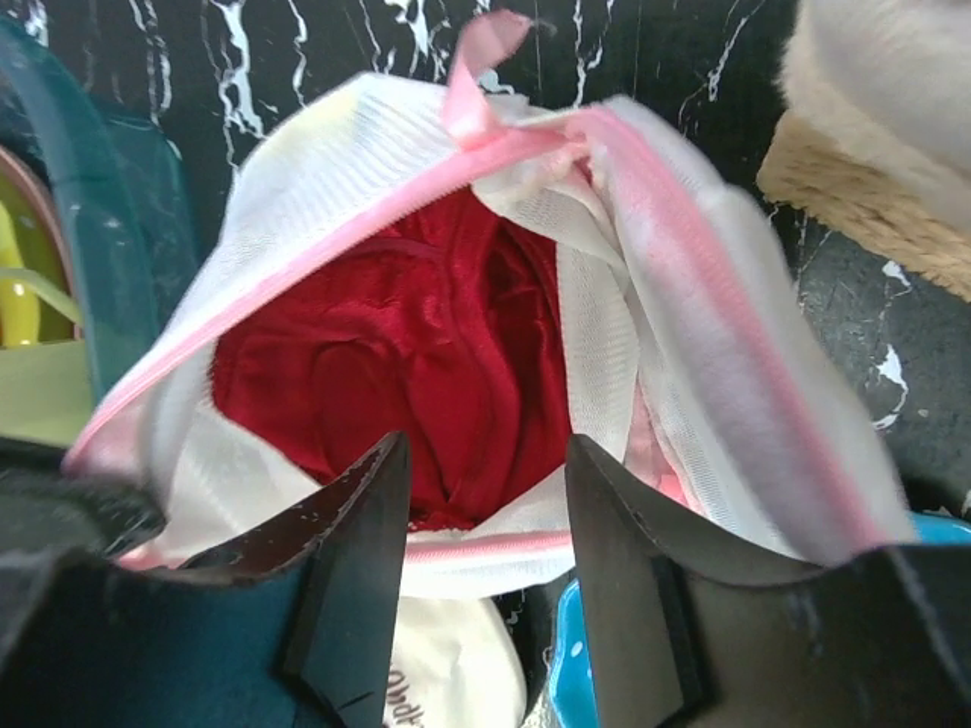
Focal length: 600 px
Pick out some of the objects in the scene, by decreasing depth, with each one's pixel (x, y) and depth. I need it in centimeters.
1. yellow plastic object: [26, 314], 35.2 cm
2. blue plastic object: [571, 686], 25.8 cm
3. yellow plastic object: [46, 396], 25.4 cm
4. white pouch: [455, 662], 25.1 cm
5. teal plastic container: [122, 200], 24.2 cm
6. red velvet cloth: [440, 328], 23.3 cm
7. white pouch: [689, 351], 13.0 cm

